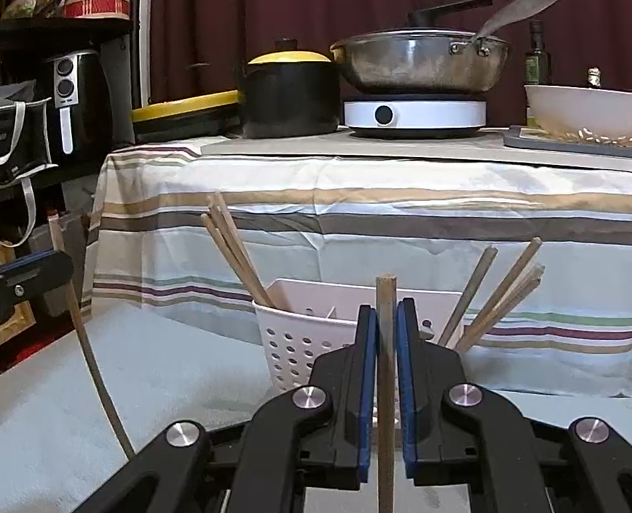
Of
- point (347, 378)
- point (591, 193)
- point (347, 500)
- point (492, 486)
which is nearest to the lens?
point (492, 486)

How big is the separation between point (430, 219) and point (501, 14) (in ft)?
0.915

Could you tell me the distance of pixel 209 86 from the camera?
3.818ft

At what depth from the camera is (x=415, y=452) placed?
70mm

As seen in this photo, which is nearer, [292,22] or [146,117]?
[146,117]

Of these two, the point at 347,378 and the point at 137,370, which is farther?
the point at 137,370

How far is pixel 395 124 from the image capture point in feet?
1.899

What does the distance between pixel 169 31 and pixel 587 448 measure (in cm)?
137.6

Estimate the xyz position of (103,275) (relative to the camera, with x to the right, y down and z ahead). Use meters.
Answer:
(-0.485, 0.053, 0.836)

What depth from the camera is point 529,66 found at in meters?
0.683

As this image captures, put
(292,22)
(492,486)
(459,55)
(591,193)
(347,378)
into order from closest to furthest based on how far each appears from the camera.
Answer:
1. (492,486)
2. (347,378)
3. (591,193)
4. (459,55)
5. (292,22)

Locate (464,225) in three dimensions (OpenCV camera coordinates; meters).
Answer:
(0.174, -0.035, 0.457)

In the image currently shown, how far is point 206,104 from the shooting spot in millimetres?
806

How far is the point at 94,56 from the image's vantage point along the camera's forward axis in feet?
3.004

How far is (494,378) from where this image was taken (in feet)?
1.649

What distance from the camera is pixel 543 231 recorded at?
1.349ft

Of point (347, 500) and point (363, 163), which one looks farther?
point (363, 163)

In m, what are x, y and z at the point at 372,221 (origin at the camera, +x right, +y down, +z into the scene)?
(0.072, -0.044, 0.515)

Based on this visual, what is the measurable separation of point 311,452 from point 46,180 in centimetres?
101.4

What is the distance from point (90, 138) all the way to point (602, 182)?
3.731 ft

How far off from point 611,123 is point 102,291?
39.19 inches

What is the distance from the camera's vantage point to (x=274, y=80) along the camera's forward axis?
705 mm

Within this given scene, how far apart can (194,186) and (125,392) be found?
0.354 metres
